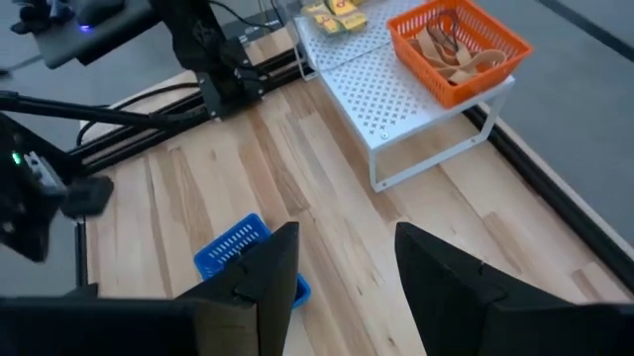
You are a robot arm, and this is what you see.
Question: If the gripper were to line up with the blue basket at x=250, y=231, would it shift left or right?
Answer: To reach the blue basket at x=250, y=231, the hand has to go left.

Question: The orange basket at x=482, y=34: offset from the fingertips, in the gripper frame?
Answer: The hand-frame displacement from the fingertips to the orange basket at x=482, y=34 is 21.1cm right, 9.0cm up and 37.8cm forward.

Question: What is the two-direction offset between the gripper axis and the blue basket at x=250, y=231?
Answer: In the end effector's frame, pointing the fingers straight at the blue basket at x=250, y=231 calls for a shift of 11.8cm left and 19.5cm down.

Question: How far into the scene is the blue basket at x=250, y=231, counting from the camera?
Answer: The blue basket at x=250, y=231 appears at a camera distance of 50.1cm.

